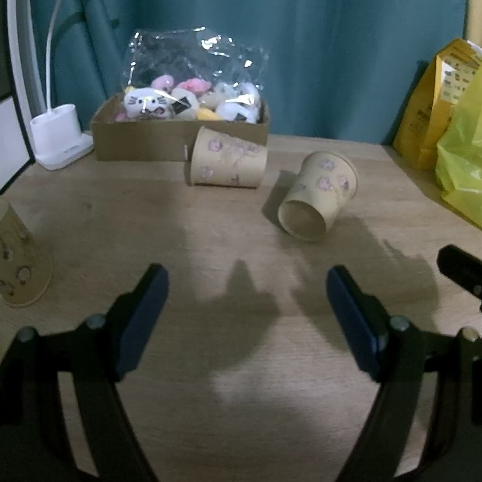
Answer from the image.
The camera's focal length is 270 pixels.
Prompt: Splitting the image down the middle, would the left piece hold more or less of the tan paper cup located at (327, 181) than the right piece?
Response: less

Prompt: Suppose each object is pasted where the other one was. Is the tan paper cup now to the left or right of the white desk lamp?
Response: left

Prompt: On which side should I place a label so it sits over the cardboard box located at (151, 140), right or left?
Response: left

